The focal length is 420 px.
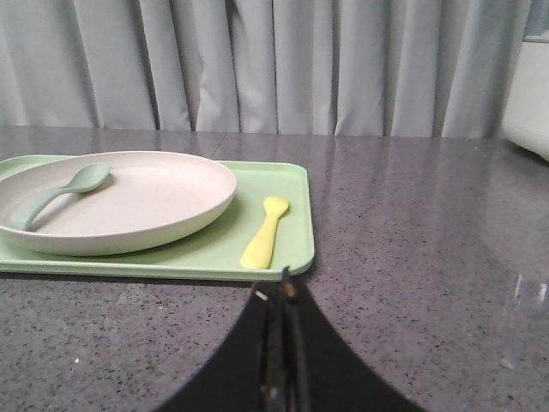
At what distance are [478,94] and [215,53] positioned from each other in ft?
1.456

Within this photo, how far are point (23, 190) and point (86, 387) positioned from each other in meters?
0.281

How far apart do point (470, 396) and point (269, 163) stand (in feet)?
1.211

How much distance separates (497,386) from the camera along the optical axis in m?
0.222

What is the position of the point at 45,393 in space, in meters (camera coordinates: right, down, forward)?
(-0.114, 0.099, 0.214)

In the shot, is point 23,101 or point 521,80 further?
point 23,101

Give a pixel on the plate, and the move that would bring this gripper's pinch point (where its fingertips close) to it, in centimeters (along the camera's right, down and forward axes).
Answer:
[120,201], offset (-16.2, -2.6, 32.9)

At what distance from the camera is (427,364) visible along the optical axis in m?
0.236

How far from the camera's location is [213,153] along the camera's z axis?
628 millimetres

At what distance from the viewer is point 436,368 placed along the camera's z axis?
0.765 feet

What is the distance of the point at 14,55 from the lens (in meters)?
0.727

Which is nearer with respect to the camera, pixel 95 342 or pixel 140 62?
pixel 95 342

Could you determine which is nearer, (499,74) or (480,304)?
(480,304)

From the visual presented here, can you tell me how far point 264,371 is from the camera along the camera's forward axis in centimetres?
7.2

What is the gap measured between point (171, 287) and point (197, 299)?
2.5 cm

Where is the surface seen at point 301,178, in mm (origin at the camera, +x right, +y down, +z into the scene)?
(36, -21, 511)

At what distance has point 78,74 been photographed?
0.734 m

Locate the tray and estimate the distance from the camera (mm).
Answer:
(287, 248), 353 mm

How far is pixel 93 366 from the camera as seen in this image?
23.2cm
